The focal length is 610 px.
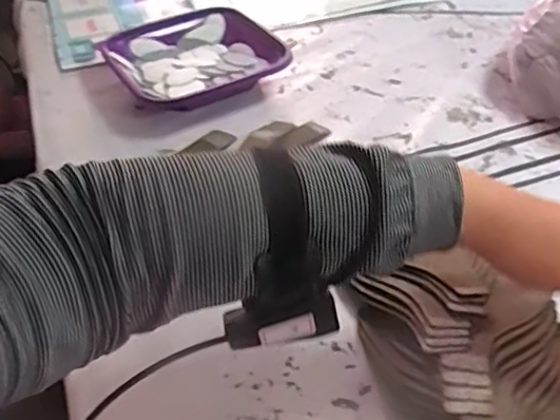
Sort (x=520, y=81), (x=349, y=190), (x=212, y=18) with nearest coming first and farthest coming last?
(x=349, y=190) < (x=520, y=81) < (x=212, y=18)

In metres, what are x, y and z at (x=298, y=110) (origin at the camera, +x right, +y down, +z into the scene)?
(0.022, -0.113, 0.693)

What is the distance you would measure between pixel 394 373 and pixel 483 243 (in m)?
0.118

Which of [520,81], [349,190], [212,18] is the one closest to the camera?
[349,190]

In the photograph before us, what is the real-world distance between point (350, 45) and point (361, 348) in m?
0.483

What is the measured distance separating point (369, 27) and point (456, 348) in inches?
22.25

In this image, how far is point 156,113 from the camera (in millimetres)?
705

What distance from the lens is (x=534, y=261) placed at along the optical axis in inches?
14.14

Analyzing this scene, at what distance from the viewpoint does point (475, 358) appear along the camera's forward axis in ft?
1.270

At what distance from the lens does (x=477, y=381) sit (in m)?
0.370

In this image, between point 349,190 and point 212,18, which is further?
point 212,18

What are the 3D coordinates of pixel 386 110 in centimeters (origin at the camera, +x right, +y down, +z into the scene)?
(11.9, -11.1, 68.1)

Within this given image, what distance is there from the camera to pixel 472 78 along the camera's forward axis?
72.8 centimetres

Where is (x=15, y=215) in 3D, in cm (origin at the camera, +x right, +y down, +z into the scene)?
(-12.3, 0.3, 28.6)

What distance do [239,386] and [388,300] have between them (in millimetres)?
126

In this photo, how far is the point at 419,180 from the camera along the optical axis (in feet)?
1.141

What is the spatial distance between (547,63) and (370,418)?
17.03 inches

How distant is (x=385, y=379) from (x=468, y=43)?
0.529 metres

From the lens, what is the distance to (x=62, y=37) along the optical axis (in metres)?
0.836

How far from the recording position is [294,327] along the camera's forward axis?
0.373 m

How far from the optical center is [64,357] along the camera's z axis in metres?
0.298

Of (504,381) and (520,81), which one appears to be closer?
(504,381)
